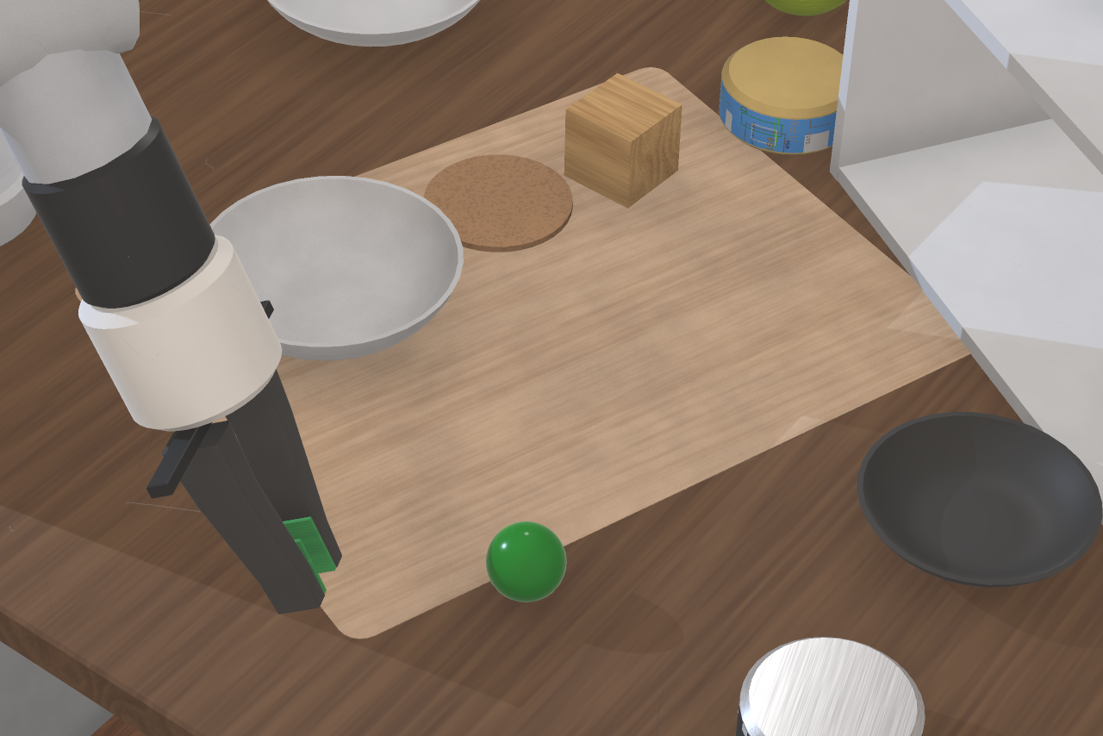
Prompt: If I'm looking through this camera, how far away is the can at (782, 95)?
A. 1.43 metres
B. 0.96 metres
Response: A

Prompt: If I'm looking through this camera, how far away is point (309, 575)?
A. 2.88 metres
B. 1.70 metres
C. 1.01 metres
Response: C

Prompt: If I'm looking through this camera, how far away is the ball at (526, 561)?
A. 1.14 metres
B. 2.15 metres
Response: A

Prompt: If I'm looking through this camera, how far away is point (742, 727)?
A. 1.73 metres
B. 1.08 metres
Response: B

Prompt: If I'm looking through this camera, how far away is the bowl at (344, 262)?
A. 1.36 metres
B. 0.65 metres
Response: A

